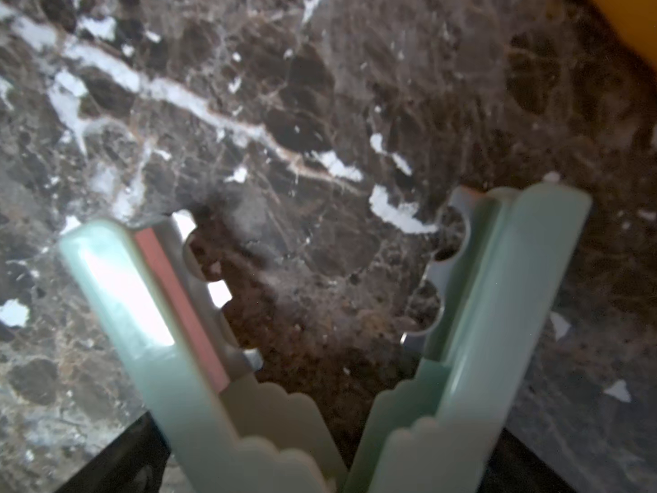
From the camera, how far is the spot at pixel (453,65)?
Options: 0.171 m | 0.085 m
0.085 m
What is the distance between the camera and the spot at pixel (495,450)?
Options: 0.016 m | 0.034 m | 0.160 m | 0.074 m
0.074 m
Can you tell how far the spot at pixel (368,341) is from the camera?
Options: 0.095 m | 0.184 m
0.095 m
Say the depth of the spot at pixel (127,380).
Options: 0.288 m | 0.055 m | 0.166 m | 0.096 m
0.096 m
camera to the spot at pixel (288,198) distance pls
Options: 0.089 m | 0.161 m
0.089 m
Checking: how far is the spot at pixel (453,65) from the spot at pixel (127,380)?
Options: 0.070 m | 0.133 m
0.133 m
